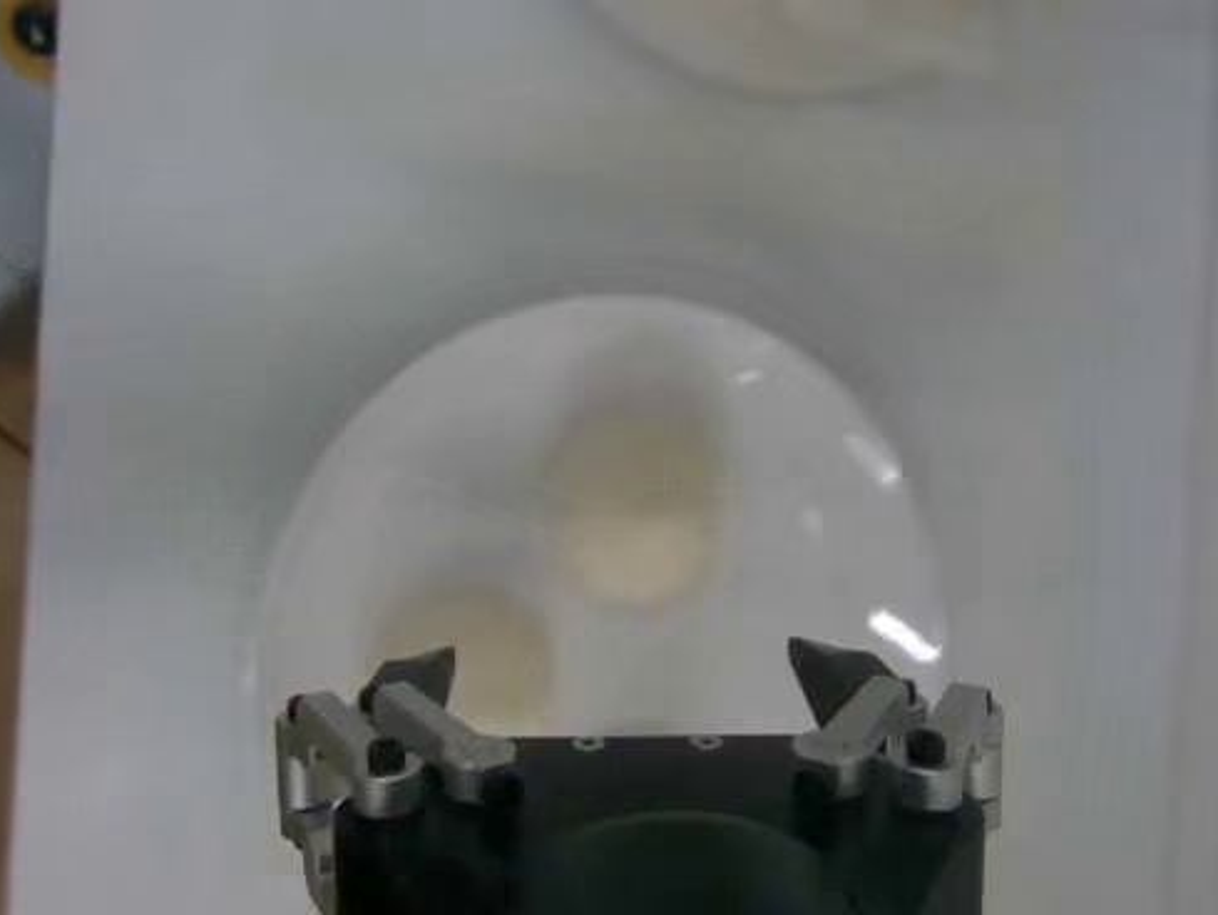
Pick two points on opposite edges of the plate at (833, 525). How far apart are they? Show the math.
Actual size ~ 29.5 cm
Edges: (289, 515), (918, 515)
Apparent size = 918 - 289 = 629 px
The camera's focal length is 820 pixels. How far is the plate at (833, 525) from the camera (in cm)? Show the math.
Distance from the camera = focal length * actual size / apparent size = 820 * 29.5 / 629 = 38.5 cm
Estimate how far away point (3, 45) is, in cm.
71.9
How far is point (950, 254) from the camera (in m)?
0.420
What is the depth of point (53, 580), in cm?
30.6
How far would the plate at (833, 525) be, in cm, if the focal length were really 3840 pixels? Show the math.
Distance from the camera = focal length * actual size / apparent size = 3840 * 29.5 / 629 = 180.1 cm
